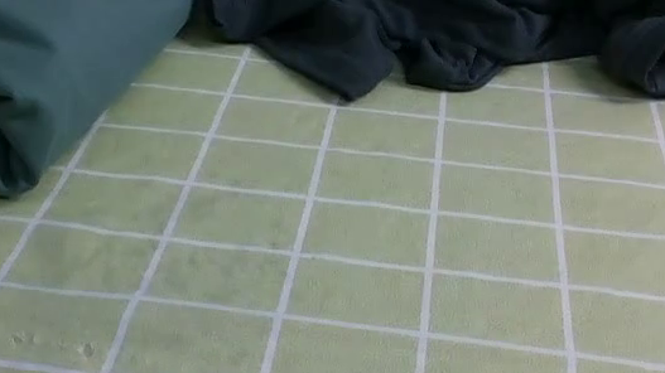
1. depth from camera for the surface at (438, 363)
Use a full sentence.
From the viewpoint of this photo, the surface at (438, 363) is 37.0cm away.
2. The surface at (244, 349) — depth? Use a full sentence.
Along the camera's viewing axis, the surface at (244, 349) is 36.8cm out.
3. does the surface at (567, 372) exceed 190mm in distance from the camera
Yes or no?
Yes
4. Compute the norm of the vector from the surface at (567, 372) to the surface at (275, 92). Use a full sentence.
The actual distance between the surface at (567, 372) and the surface at (275, 92) is close to 20.9cm.
